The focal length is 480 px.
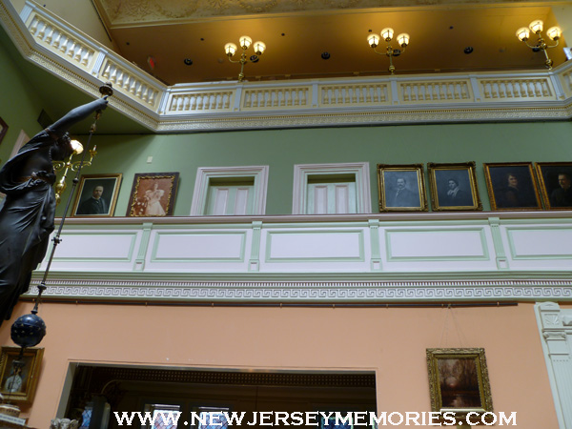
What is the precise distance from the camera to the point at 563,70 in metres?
10.1

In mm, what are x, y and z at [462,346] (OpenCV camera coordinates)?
(2358, 1761, 6410)

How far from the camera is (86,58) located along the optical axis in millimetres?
9922

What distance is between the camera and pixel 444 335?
21.4ft

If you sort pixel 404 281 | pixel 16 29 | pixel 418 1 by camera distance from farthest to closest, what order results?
pixel 418 1 → pixel 16 29 → pixel 404 281

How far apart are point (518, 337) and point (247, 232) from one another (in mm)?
4169

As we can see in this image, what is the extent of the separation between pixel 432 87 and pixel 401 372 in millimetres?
6531

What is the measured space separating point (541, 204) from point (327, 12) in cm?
826

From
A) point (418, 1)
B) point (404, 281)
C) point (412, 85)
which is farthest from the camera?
point (418, 1)

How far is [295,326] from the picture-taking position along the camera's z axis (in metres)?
6.85

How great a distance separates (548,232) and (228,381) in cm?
596

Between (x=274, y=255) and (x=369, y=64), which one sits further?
(x=369, y=64)

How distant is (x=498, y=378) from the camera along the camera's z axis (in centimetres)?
611

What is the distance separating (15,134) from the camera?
30.7 ft

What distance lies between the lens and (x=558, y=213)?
282 inches

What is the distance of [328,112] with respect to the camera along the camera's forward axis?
10.2 m

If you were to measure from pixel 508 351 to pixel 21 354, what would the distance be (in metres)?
5.68

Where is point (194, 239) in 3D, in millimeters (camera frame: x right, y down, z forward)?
(-1476, 410, 7793)

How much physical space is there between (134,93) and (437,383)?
8.36 meters

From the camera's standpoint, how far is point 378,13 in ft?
45.1

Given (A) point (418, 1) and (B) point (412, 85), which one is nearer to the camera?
(B) point (412, 85)

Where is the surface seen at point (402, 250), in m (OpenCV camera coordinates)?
(1.76, 0.54, 7.24)

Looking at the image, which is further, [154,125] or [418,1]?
[418,1]
